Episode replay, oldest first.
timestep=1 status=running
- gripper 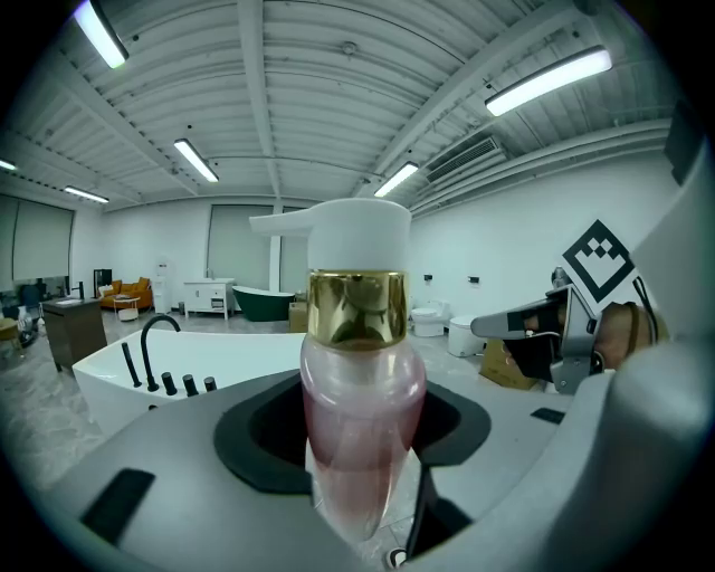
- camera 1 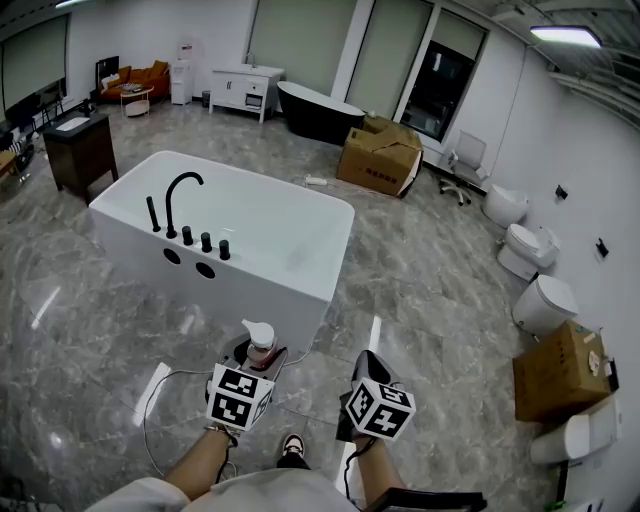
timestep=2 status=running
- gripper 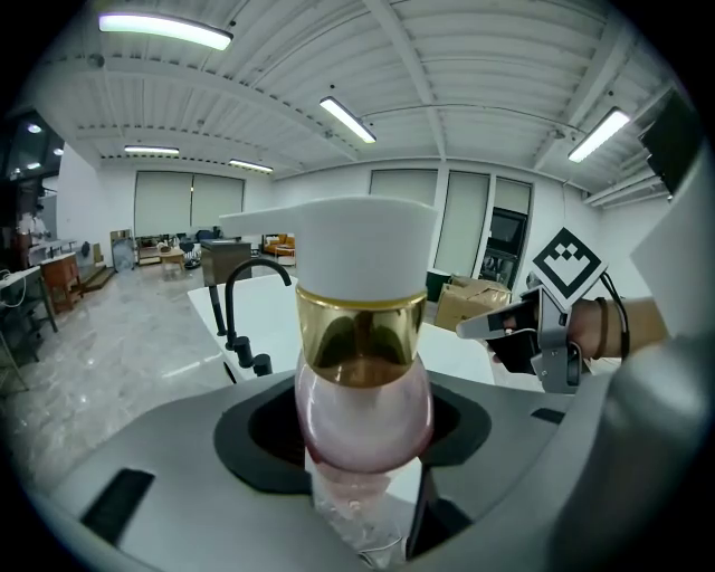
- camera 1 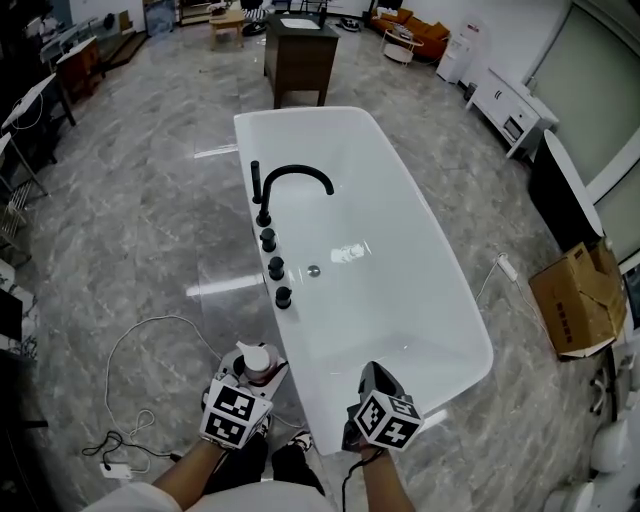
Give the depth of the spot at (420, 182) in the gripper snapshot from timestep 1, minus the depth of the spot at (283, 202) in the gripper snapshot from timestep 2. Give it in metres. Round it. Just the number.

-2.5

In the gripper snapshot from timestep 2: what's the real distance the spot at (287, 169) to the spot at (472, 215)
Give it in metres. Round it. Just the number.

5.5

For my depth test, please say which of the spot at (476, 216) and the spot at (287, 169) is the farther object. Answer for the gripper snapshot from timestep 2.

spot at (287, 169)

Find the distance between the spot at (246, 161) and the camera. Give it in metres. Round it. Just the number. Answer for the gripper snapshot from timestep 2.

3.2

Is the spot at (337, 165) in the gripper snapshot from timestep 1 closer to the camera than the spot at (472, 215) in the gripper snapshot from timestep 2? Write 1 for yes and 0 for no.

1

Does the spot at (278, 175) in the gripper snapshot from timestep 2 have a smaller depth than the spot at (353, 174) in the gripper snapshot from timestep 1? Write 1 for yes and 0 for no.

0

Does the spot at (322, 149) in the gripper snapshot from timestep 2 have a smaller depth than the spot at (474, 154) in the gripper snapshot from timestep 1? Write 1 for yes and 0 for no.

0

